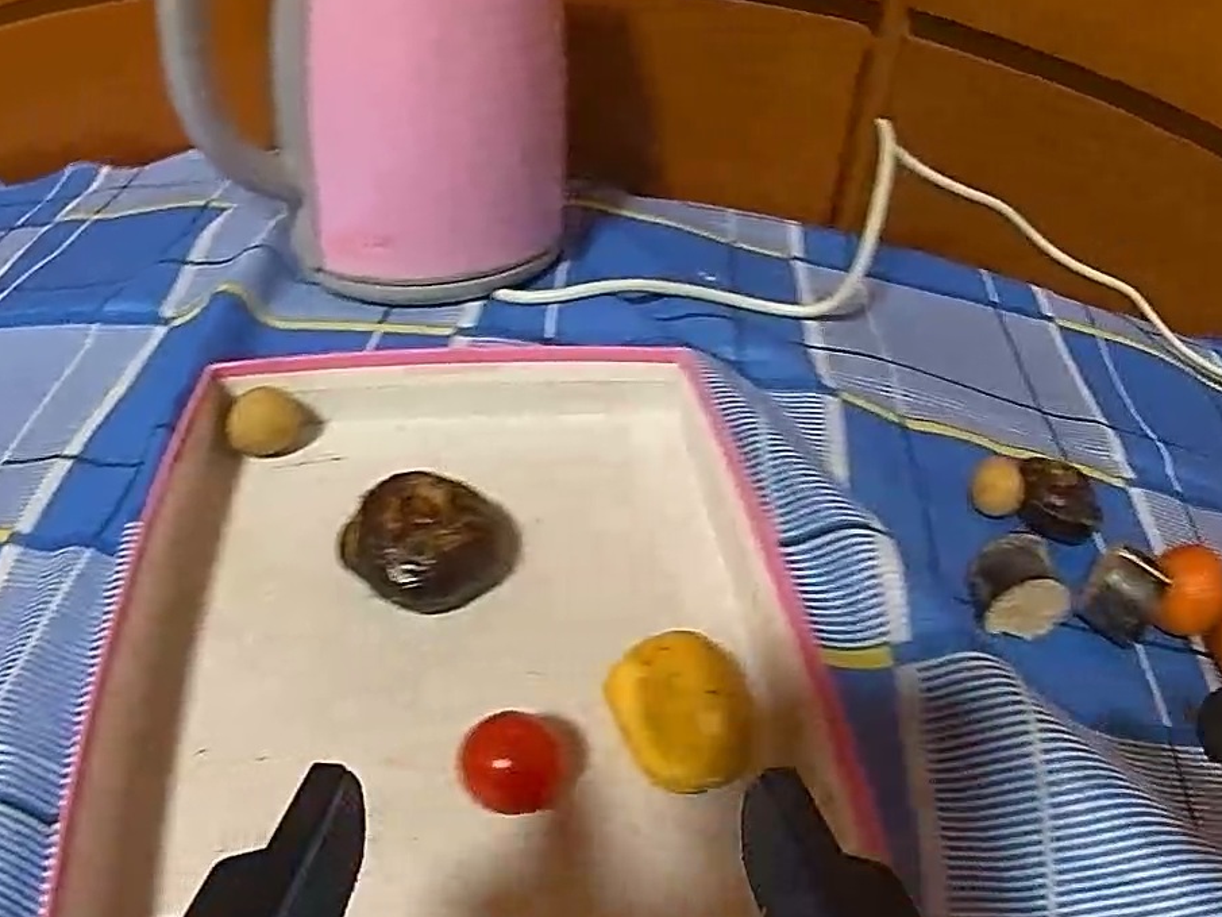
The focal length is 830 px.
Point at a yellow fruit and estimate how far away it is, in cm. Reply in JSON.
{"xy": [679, 712], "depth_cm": 20.9}
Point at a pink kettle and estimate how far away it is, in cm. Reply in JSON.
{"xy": [427, 54], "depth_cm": 30.5}
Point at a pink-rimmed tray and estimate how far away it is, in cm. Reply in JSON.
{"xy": [150, 567], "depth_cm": 23.5}
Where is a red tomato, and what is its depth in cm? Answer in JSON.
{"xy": [511, 763], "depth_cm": 19.6}
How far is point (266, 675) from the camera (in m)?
0.235
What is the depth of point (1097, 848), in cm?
18.6
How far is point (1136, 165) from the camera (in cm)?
42.9
